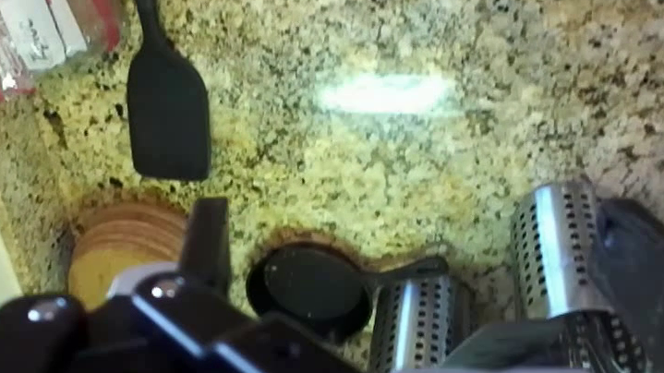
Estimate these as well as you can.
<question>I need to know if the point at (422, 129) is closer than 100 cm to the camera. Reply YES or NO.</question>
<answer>YES</answer>
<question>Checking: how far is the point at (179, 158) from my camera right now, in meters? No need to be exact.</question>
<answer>0.82 m</answer>
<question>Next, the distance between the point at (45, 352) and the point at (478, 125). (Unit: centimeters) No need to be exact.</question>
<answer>67 cm</answer>
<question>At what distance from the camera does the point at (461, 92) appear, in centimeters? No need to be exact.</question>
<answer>71 cm</answer>
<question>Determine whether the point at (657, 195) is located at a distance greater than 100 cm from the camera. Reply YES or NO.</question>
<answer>NO</answer>
